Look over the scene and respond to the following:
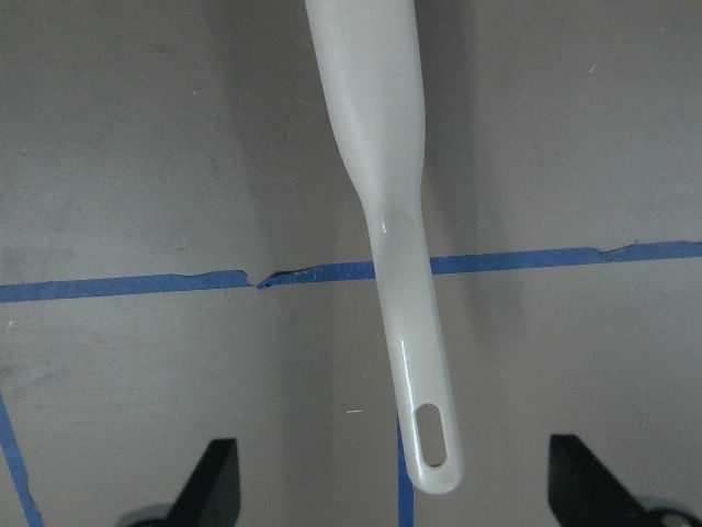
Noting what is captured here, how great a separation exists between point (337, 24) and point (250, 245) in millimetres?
125

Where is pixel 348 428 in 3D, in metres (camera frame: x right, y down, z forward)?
(-0.006, 0.103, 0.310)

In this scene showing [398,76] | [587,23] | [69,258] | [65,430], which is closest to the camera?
[398,76]

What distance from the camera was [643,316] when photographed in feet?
0.959

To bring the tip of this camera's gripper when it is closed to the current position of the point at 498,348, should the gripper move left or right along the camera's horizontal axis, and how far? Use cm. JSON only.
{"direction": "right", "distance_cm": 7.1}

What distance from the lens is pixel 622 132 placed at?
0.255 metres

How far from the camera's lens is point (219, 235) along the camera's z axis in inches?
10.38

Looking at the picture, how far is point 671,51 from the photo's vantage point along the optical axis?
242mm

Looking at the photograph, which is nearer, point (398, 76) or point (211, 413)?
point (398, 76)

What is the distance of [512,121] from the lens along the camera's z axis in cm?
25.1

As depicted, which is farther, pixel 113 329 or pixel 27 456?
pixel 27 456

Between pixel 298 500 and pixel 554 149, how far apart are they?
26.1 centimetres

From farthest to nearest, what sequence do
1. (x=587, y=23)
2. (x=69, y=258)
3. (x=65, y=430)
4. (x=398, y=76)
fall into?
(x=65, y=430)
(x=69, y=258)
(x=587, y=23)
(x=398, y=76)

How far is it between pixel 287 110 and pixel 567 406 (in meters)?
0.240

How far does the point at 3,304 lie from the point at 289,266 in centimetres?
15.5

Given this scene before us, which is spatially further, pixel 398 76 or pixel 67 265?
pixel 67 265

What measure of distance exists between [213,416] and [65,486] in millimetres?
109

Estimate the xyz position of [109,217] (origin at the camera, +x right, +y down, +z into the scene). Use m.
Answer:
(-0.126, -0.021, 0.258)

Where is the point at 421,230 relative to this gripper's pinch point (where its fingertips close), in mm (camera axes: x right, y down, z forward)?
(15, -72, 46)

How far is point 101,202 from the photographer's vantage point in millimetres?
255

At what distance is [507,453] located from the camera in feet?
1.058

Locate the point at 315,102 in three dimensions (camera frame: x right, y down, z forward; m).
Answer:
(-0.020, -0.075, 0.243)

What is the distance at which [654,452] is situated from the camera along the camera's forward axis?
0.328 metres

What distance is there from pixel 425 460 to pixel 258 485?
154 mm

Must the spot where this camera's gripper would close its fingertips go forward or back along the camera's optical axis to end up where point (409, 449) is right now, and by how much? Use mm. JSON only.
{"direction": "forward", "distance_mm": 52}

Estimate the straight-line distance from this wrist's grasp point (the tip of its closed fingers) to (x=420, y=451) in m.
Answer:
0.058

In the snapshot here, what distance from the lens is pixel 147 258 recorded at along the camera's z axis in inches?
10.48
